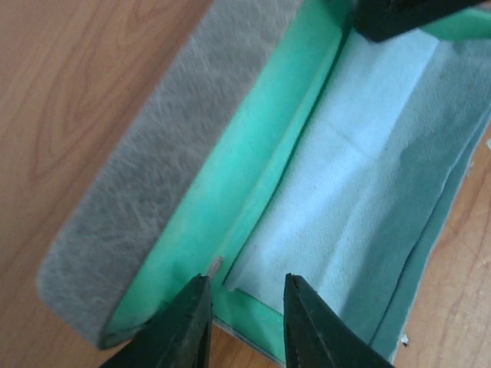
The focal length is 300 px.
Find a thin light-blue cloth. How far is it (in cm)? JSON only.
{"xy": [354, 218], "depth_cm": 12.5}
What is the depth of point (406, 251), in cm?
11.5
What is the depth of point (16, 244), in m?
0.138
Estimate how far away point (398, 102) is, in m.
0.134
